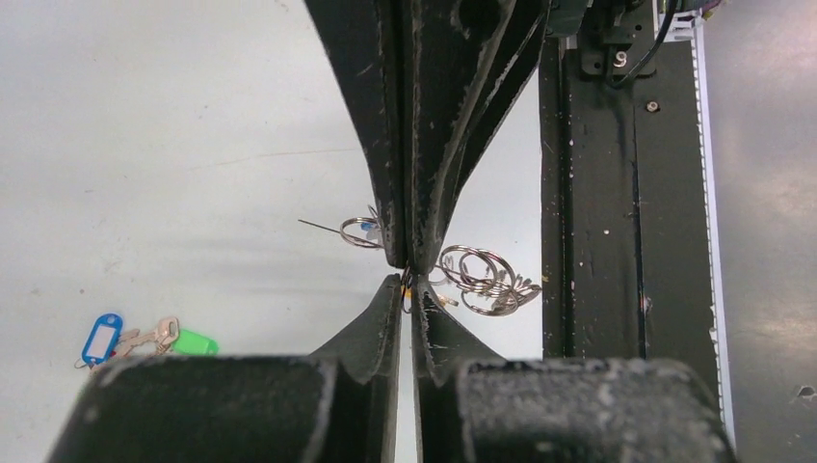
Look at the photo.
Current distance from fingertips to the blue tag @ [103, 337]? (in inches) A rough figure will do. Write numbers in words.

fifteen inches

